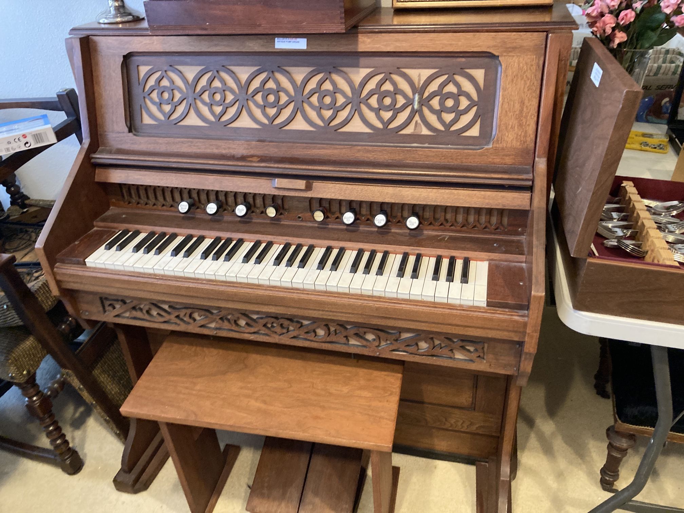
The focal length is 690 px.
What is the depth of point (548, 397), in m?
2.05
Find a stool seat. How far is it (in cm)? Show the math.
Location: (271, 391)
Edges: (139, 379), (398, 405)
Apparent size = √((398 - 139)² + (405 - 379)²) = 260 px
True size ≈ 57.0 cm
Depth = focal length × true size / apparent size = 690 × 57.0 / 260 = 151.3 cm
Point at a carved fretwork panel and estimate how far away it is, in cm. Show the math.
Location: (327, 204)
Edges: (115, 193), (523, 221)
Apparent size = √((523 - 115)² + (221 - 193)²) = 409 px
True size ≈ 91.9 cm
Depth = focal length × true size / apparent size = 690 × 91.9 / 409 = 155.0 cm
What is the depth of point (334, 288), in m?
1.42
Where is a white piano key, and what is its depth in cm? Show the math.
Location: (442, 283)
Edges: (440, 302), (444, 258)
Apparent size = √((444 - 440)² + (302 - 258)²) = 44 px
True size ≈ 8.9 cm
Depth = focal length × true size / apparent size = 690 × 8.9 / 44 = 139.6 cm
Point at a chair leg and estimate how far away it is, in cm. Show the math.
Location: (50, 425)
Edges: (25, 381), (76, 473)
Apparent size = √((76 - 25)² + (473 - 381)²) = 105 px
True size ≈ 27.4 cm
Depth = focal length × true size / apparent size = 690 × 27.4 / 105 = 180.1 cm
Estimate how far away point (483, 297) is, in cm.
134.9
